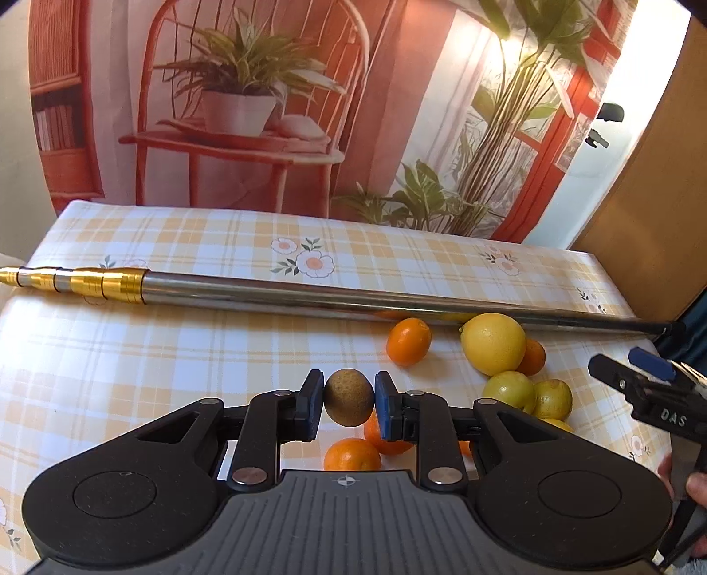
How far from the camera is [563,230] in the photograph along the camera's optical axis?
72.3 centimetres

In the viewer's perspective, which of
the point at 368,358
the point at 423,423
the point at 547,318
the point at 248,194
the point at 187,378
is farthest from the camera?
the point at 248,194

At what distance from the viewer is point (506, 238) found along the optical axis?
723 millimetres

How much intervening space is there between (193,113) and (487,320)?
0.57 m

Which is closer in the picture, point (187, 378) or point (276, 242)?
point (187, 378)

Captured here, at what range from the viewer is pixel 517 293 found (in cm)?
37.3

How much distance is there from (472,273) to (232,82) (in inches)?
18.89

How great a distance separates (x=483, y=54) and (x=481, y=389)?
52.9 cm

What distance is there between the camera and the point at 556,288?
407 millimetres

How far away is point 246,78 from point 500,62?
1.430 ft

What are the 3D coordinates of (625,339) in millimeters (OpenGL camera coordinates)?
(408, -73, -371)

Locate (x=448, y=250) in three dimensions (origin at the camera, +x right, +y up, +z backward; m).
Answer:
(0.116, 0.046, -0.397)

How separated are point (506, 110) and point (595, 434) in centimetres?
54.5

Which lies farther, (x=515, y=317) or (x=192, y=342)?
(x=515, y=317)

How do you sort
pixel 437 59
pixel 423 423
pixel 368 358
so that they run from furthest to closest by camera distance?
1. pixel 437 59
2. pixel 368 358
3. pixel 423 423

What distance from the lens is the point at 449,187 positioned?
636 millimetres

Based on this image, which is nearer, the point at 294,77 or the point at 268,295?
the point at 268,295

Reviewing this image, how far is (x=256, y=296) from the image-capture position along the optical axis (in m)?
0.24

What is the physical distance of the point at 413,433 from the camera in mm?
99

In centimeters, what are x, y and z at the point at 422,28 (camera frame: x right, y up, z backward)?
(11.3, 41.7, -40.6)

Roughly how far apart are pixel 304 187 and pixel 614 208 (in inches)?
24.35

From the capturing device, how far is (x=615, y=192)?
1.555ft

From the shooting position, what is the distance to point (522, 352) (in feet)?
0.82
